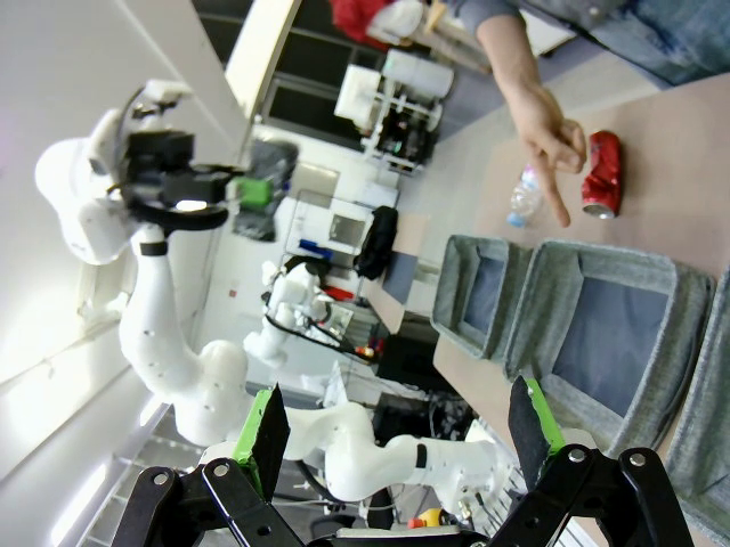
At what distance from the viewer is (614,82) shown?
5.693 ft

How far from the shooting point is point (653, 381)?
0.33m

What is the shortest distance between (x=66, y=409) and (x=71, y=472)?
21.02 inches

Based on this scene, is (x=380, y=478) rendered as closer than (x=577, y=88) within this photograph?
Yes

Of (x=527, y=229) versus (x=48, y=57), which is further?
(x=48, y=57)

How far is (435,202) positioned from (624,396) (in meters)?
3.73

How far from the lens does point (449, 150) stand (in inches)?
155.18

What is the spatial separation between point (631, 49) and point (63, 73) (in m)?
2.26

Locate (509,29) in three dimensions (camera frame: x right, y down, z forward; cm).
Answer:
(19.6, -34.0, 46.5)

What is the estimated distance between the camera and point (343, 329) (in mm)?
2139

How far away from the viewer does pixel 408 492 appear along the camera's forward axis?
2548 mm

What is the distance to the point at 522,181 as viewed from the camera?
73.4 cm

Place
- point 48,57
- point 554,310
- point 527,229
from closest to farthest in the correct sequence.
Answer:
point 554,310 < point 527,229 < point 48,57

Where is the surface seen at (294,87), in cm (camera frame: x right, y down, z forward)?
(-80.2, -231.4, 453.8)

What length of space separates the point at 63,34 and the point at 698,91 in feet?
7.66

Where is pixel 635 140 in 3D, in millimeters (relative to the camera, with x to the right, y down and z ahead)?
(399, -209, 498)

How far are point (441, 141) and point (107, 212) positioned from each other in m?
4.29

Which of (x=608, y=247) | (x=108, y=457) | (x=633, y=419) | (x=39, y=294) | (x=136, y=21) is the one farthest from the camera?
(x=108, y=457)

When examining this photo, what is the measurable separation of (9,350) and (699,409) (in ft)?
7.81

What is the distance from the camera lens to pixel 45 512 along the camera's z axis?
1.76 metres

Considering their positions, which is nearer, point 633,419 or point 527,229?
point 633,419

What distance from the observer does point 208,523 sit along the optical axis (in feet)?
0.30

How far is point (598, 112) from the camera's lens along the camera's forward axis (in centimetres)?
59.7
